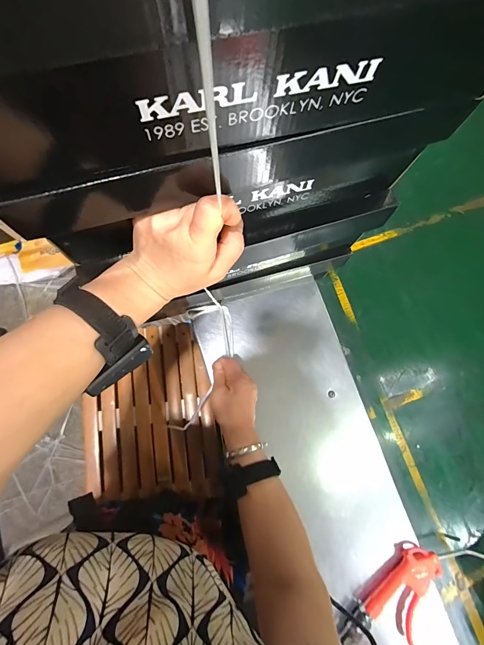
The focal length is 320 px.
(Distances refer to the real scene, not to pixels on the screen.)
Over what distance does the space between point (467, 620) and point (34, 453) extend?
1264 mm

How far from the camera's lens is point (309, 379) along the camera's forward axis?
0.556 meters

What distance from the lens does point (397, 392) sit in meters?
0.576

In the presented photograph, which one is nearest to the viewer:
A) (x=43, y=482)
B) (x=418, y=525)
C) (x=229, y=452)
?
(x=229, y=452)

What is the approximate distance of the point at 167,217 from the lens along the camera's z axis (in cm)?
24.1

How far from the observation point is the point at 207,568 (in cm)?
26.8

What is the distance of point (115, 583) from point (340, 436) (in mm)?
400

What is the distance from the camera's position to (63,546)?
238 mm

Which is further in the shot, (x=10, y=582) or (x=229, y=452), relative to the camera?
(x=229, y=452)

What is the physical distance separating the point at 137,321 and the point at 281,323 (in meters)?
0.343

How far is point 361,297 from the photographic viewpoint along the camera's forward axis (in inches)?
23.97

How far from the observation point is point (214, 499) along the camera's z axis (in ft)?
2.110

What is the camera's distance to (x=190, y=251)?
24.1 cm

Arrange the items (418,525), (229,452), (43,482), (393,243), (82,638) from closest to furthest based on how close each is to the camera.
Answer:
1. (82,638)
2. (229,452)
3. (418,525)
4. (393,243)
5. (43,482)

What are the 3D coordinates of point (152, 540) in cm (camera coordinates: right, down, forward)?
(-7.8, 18.9, 27.5)

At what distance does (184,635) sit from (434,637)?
1.628 feet

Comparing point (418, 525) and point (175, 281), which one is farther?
point (418, 525)

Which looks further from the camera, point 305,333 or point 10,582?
point 305,333

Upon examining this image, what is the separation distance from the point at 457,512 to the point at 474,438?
0.129 metres

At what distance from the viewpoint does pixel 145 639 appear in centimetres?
19.9

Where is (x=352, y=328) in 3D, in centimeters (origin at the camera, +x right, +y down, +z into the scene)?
(20.6, 1.1, 58.8)

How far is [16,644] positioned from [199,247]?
0.257 m

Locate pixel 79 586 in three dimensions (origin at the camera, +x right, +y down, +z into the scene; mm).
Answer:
(-110, 179, 214)
